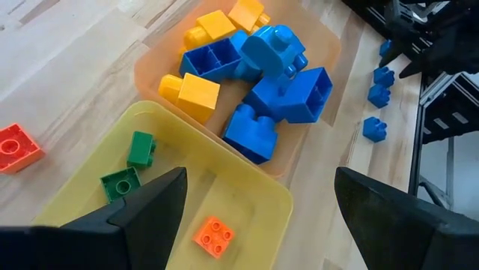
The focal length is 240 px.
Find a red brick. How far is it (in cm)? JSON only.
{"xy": [16, 146], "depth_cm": 21.1}
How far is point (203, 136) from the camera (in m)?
0.233
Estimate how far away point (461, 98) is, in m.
0.573
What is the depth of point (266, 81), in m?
0.326
